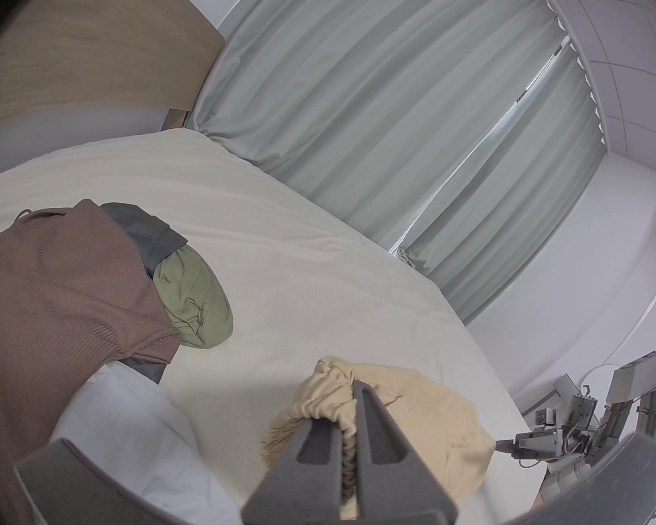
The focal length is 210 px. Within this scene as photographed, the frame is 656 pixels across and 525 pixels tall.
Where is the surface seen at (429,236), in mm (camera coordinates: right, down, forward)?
(707, -187, 1353)

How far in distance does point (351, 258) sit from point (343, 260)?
0.076 metres

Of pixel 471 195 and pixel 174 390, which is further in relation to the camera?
pixel 471 195

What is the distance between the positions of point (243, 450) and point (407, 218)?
1.358 meters

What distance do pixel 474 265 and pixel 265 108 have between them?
1843 millimetres

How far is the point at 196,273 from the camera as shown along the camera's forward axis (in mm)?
254

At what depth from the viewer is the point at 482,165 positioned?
108.8 cm

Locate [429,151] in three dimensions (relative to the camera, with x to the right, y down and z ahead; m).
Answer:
(0.571, -0.653, 1.041)

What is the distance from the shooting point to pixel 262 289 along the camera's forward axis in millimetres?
371

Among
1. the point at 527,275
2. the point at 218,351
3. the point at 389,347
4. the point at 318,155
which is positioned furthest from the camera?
the point at 527,275

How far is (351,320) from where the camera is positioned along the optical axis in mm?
460

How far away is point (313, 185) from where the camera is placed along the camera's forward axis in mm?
1135

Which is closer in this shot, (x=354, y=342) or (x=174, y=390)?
(x=174, y=390)

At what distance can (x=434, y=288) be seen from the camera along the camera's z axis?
4.762 ft

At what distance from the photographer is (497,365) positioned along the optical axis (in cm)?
150.4

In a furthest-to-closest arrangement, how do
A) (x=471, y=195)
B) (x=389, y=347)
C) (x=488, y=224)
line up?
(x=488, y=224) → (x=471, y=195) → (x=389, y=347)

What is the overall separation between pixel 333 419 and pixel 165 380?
217mm

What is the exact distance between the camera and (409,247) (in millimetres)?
1427

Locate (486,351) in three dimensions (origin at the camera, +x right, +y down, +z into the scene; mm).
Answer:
(1596, 885, 1630)

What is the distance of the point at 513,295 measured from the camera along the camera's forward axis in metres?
1.575

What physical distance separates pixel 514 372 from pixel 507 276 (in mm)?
962

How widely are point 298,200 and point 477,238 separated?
1369 millimetres

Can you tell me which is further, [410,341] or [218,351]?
[410,341]
